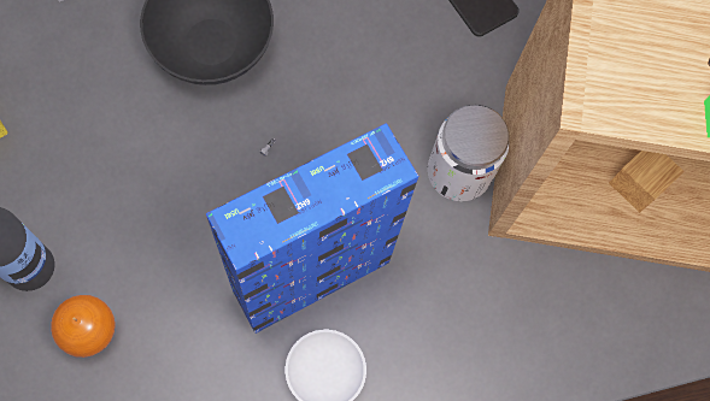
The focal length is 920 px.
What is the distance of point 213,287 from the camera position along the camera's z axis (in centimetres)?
108.2

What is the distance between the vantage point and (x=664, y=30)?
841mm

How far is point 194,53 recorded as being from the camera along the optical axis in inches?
46.14

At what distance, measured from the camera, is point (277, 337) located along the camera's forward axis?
106.7 cm

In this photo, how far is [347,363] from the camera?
3.467ft

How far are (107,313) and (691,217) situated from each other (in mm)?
694

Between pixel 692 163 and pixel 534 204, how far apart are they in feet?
0.67

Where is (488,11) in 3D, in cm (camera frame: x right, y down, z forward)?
(17.3, -24.5, 120.7)

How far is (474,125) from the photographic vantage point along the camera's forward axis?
1.03 metres

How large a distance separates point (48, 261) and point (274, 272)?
0.34m

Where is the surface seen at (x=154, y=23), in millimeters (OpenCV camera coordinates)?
(-251, -222, 1154)

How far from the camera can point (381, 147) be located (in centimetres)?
81.9

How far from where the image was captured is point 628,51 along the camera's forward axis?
0.83m

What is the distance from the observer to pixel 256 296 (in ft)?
2.96

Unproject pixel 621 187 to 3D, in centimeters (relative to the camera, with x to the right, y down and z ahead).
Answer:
(31.7, -1.6, 111.2)
